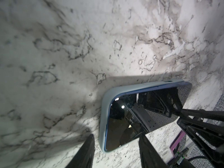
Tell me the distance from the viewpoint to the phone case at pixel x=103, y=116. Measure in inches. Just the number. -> 3.4
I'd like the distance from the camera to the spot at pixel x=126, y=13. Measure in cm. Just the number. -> 7.4
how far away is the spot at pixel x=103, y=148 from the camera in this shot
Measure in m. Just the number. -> 0.097
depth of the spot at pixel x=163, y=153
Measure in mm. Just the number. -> 263
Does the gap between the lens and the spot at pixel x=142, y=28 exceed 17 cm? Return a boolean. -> False
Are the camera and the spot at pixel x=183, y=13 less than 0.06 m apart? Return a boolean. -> False
